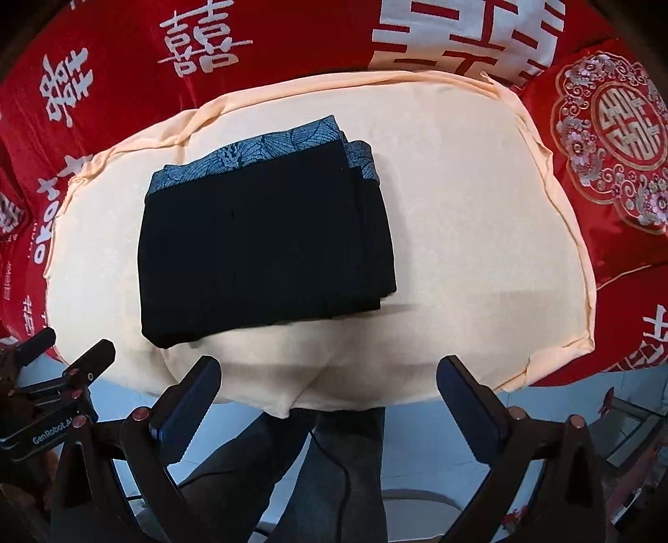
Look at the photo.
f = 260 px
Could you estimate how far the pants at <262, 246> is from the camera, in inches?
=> 8.7 in.
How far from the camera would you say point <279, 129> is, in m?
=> 0.326 m.
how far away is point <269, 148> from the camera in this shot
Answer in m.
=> 0.230 m.
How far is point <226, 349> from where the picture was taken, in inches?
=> 11.8 in.
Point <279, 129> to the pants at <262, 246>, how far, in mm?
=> 220 mm.
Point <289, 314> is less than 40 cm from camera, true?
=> Yes.
